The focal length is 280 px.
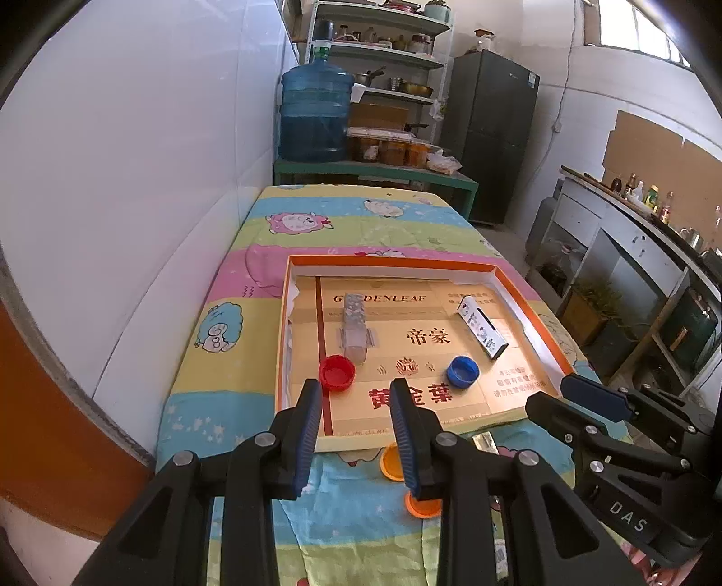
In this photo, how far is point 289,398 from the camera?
218 millimetres

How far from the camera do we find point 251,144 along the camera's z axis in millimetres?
496

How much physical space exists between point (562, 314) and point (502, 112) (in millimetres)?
1511

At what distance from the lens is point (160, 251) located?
0.20 meters

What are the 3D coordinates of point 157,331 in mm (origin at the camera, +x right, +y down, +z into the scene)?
(-177, 14, 199)

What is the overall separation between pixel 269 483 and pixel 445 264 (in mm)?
355

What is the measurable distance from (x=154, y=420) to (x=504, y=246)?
7.179ft

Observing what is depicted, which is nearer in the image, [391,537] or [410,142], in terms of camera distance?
[391,537]

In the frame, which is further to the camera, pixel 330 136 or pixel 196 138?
pixel 330 136

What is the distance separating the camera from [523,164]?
1.80 meters

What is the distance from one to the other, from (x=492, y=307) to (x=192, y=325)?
376 millimetres

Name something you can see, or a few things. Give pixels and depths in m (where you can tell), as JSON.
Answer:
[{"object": "blue water jug", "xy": [316, 112]}, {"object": "orange-rimmed cardboard tray", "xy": [519, 360], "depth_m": 0.278}, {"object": "white wall", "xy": [136, 203], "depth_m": 0.152}, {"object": "blue cap", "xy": [461, 371], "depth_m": 0.254}, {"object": "clear plastic box", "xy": [354, 322]}, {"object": "red cap", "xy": [336, 372], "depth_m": 0.238}]

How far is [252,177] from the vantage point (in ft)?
1.81

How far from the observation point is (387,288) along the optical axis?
349 mm

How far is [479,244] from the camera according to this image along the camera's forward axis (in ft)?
1.67

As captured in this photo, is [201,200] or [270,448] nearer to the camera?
[270,448]

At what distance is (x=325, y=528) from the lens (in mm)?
144

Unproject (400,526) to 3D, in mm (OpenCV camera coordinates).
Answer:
(30, 146, 150)
